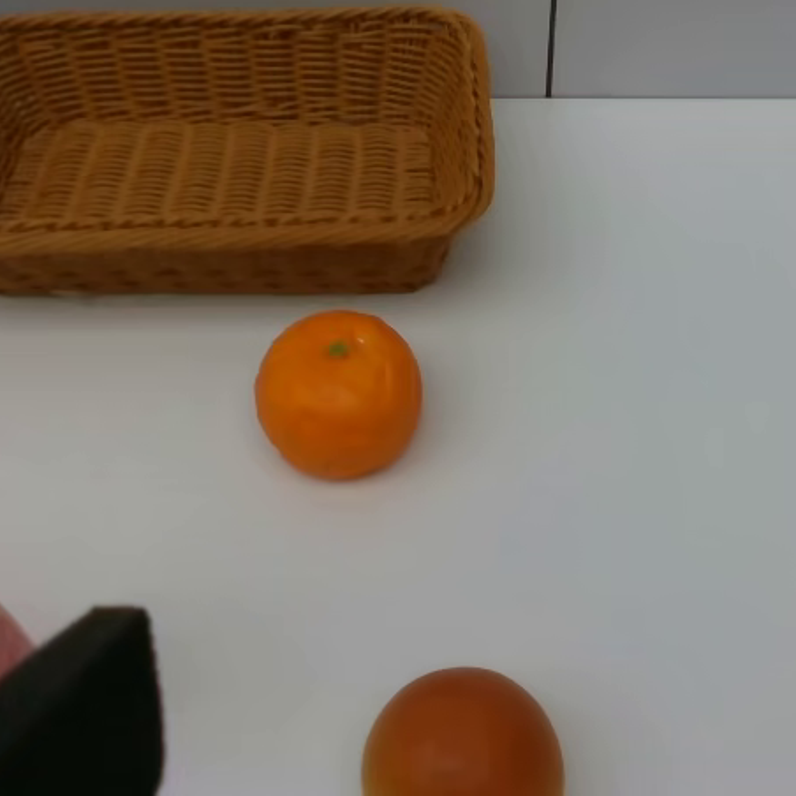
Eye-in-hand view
Along the gripper's pointing direction, the mango lies ahead of the fingertips by 6.3in.
The off-center distance of the mango from the gripper centerline is 0.3in to the left.
In the eye-in-hand camera, the up/down gap between the gripper's aim and the mango is 6.0in down.
